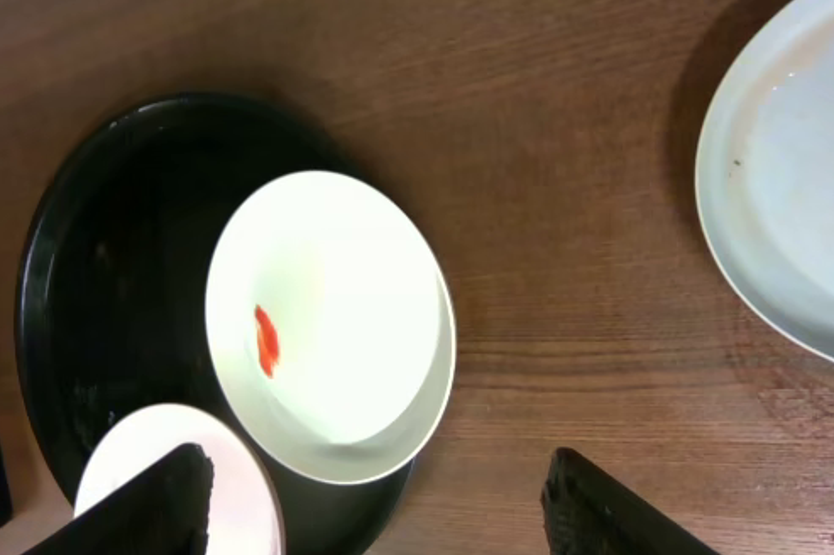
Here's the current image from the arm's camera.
Say whether the arm needs to shift left or right to align with the tray at pixel (151,186).
Left, I think.

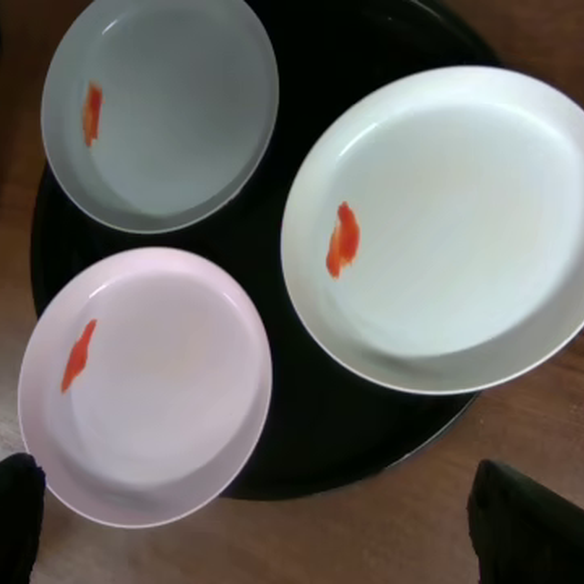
Say whether the arm needs to shift left or right to align with the round white shallow plate at pixel (464,163).
Right, I think.

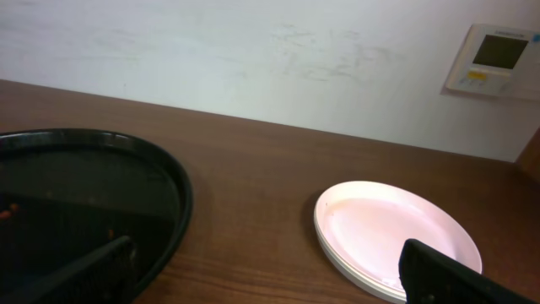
Say whether the arm needs to shift left or right to align with the round white shallow plate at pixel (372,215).
Right, I think.

